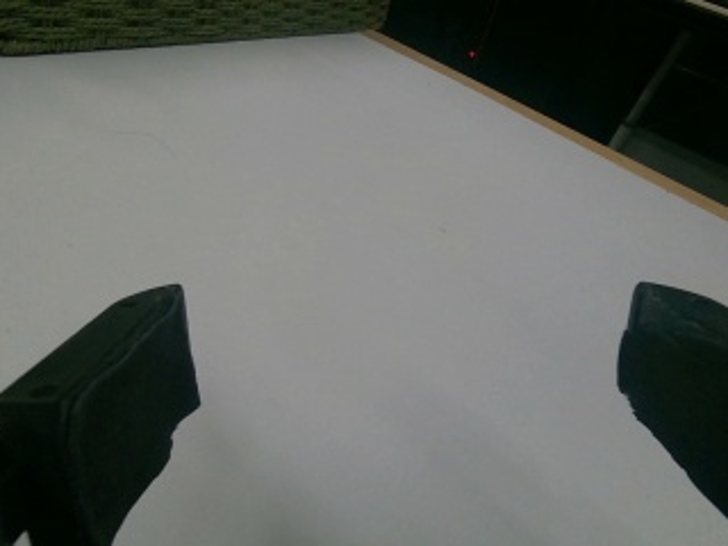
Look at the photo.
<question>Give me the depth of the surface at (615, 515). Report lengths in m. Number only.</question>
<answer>0.160</answer>
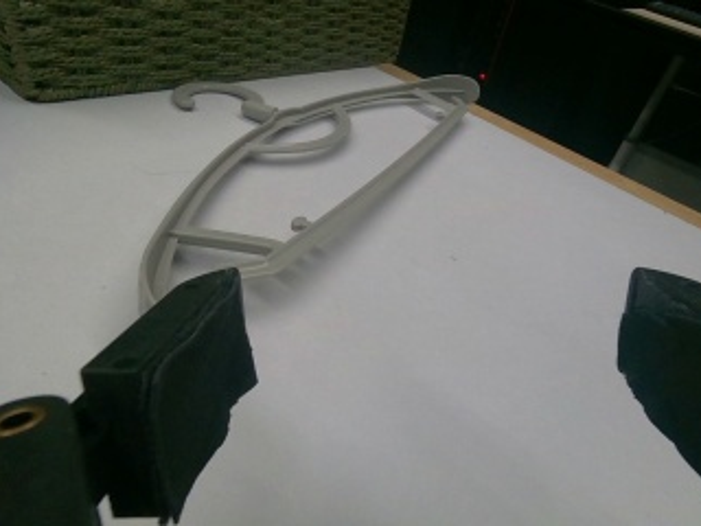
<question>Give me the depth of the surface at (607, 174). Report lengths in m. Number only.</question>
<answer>0.472</answer>
